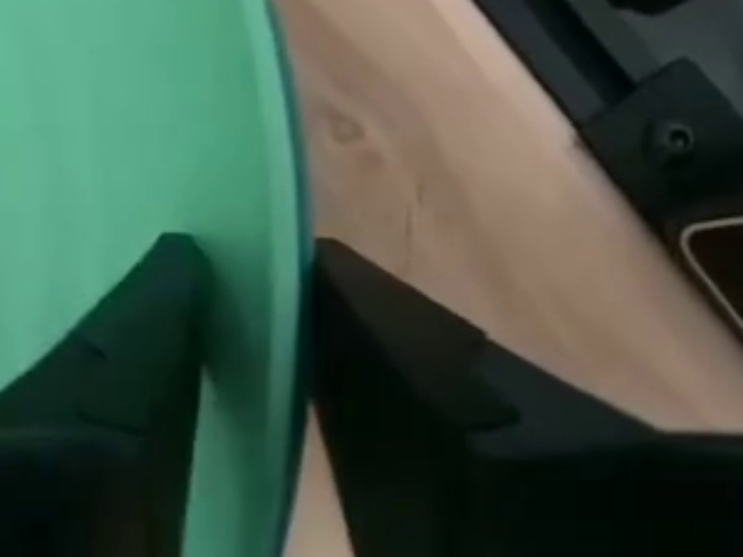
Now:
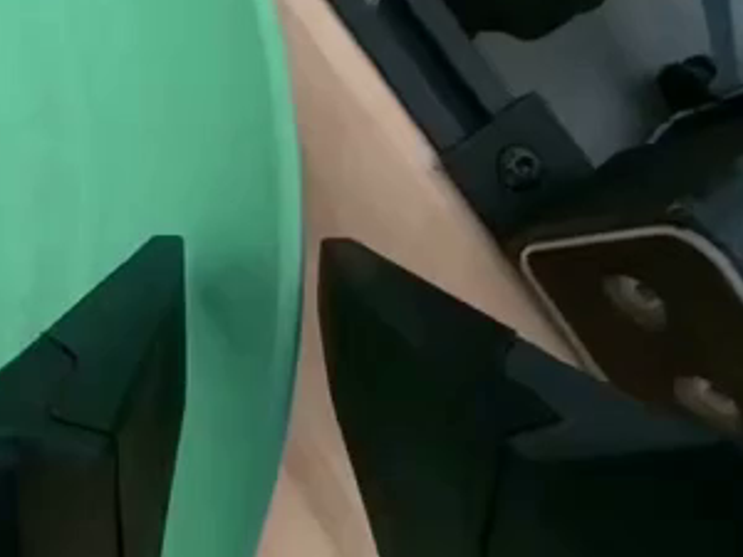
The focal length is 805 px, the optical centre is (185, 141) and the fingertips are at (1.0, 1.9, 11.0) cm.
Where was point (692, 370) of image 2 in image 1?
out of view
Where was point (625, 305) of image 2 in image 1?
out of view
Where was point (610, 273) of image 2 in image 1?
out of view
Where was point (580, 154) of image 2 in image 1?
out of view
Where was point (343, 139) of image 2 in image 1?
[466, 115]
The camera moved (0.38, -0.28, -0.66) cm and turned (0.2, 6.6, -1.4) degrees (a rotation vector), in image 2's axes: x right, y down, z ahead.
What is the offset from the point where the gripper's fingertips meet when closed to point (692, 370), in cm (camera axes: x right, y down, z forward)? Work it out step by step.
Same point in image 1: out of view, so can't triangulate
Depth by eye ≈ 12.2 cm
Right of the camera = (x - centre x) × depth / focal length = (692 - 185) × 12.2 / 805 = 7.7 cm
Down from the camera = (y - centre y) × depth / focal length = (370 - 141) × 12.2 / 805 = 3.5 cm
Offset = (right, down, depth) - fingertips = (7.7, 3.5, 12.2) - (1.0, 1.9, 11.0) = (6.7, 1.6, 1.2) cm
Is that point where the fingertips would close? no
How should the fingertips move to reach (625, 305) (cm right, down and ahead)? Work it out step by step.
Same point in image 1: out of view, so can't triangulate
Depth by eye ≈ 12.6 cm
Right of the camera = (x - centre x) × depth / focal length = (625 - 185) × 12.6 / 805 = 6.9 cm
Down from the camera = (y - centre y) × depth / focal length = (305 - 141) × 12.6 / 805 = 2.6 cm
Offset = (right, down, depth) - fingertips = (6.9, 2.6, 12.6) - (1.0, 1.9, 11.0) = (5.9, 0.7, 1.6) cm
Is that point where the fingertips would close? no
